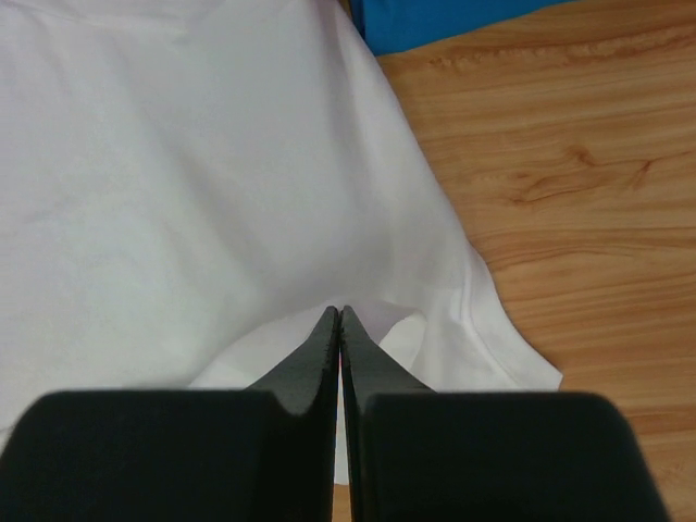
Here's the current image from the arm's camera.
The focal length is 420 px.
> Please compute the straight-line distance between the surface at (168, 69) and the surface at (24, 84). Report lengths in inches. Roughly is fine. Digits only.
3
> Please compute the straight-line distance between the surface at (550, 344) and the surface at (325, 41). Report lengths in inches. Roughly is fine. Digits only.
9
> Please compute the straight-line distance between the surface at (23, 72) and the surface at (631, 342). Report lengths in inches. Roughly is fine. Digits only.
16
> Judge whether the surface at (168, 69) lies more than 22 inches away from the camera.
no
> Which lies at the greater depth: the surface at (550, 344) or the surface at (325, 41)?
surface at (550, 344)
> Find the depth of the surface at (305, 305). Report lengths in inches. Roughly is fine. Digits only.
11
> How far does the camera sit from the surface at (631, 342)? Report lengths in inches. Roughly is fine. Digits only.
11
